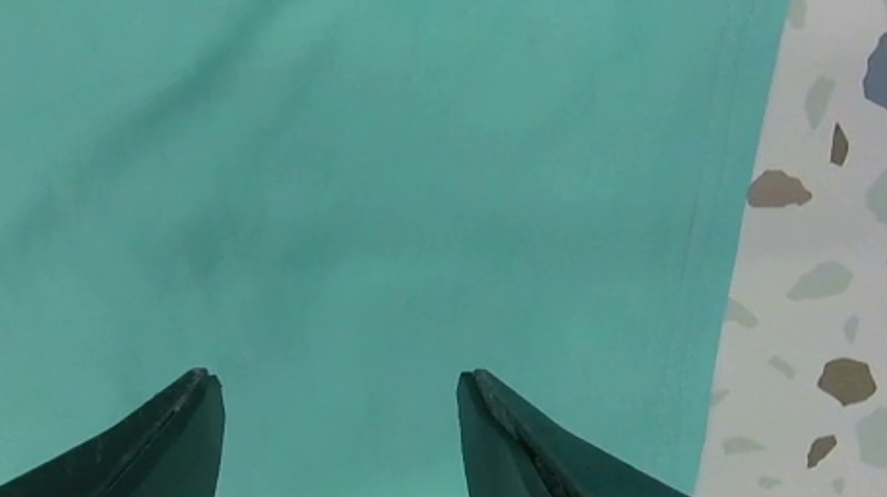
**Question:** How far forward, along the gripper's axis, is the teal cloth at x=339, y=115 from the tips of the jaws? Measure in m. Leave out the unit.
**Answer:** 0.101

